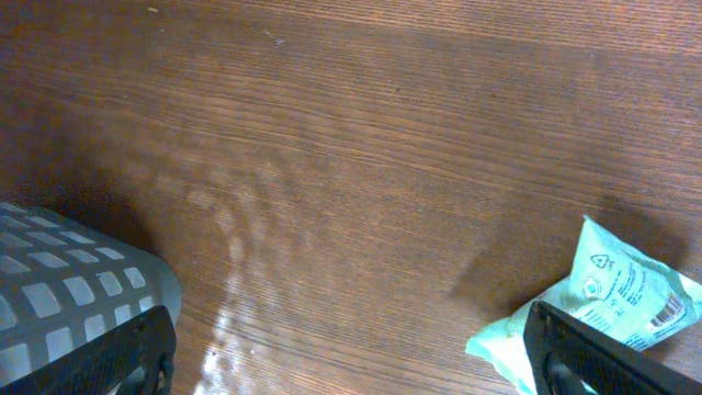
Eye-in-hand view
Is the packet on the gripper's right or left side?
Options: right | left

right

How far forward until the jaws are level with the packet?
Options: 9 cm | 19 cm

9 cm

